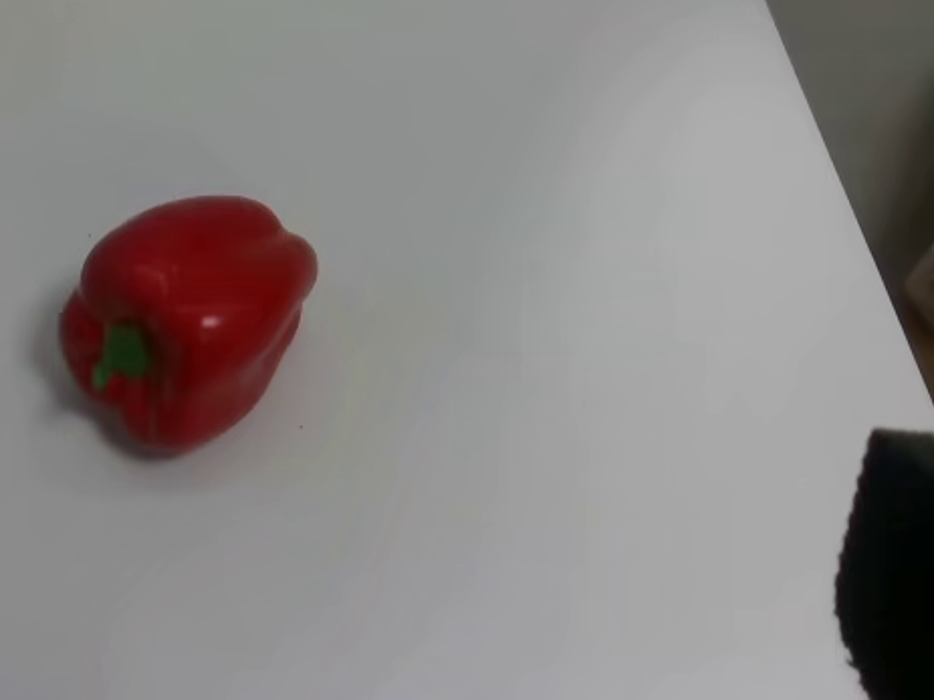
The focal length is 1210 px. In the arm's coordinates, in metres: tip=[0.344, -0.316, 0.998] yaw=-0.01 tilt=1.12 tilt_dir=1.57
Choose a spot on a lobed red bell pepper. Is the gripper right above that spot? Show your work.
Lobed red bell pepper: pixel (190, 319)
Going straight down, the gripper lands: below the picture
Offset right in the picture ≈ -0.047 m
Offset up in the picture ≈ 0.168 m
Picture right, in the arm's axes = (cos(yaw), sin(yaw)) = (cos(-0.01), sin(-0.01)) = (1.000, -0.010)
Picture up, in the arm's axes = (-sin(yaw), cos(yaw)) = (0.010, 1.000)
Move = offset right × picture right + offset up × picture up = -0.047 × (1.000, -0.010) + 0.168 × (0.010, 1.000) = (-0.045, 0.168) m
Target = tip + move = (0.344, -0.316) + (-0.045, 0.168) = (0.299, -0.148) m
Length of the move = √((-0.045)² + 0.168²) = 0.174 m
Lined up (within 0.02 m)? 0.174 ≥ 0.02, so no
